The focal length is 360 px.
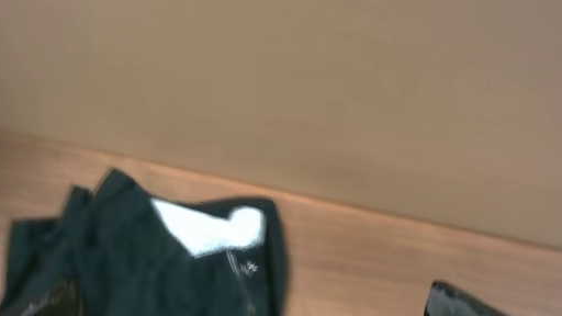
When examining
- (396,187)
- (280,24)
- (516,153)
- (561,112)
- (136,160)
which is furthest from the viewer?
(136,160)

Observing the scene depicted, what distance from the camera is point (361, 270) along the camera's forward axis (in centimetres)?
42.9

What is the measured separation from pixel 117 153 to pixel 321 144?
28.6 cm

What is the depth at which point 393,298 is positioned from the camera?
0.410 metres

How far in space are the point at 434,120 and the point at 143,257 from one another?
0.330 meters

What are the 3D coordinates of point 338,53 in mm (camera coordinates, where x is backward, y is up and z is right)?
(-329, 94, 51)

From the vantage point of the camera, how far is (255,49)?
33.8cm

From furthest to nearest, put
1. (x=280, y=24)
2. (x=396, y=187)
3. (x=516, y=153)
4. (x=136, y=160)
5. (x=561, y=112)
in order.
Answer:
(x=136, y=160)
(x=396, y=187)
(x=516, y=153)
(x=561, y=112)
(x=280, y=24)

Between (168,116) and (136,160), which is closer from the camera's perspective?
(168,116)

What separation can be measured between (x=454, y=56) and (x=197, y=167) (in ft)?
1.076

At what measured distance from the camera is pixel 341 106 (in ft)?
1.220

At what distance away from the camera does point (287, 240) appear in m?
0.441

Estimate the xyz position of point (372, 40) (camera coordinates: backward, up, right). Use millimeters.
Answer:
(-315, 101, 78)

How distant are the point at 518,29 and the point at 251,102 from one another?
23.9 centimetres

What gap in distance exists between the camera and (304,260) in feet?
1.399

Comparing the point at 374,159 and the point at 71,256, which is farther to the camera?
the point at 374,159

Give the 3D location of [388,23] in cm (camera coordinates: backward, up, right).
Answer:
(-30.3, 11.0, 8.7)

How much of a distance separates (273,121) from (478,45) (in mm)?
202

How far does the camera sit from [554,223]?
1.497 feet

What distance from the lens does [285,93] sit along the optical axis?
1.215 feet

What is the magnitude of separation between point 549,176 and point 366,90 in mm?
229

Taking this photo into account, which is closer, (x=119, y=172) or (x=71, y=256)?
(x=71, y=256)

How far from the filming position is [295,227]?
457mm
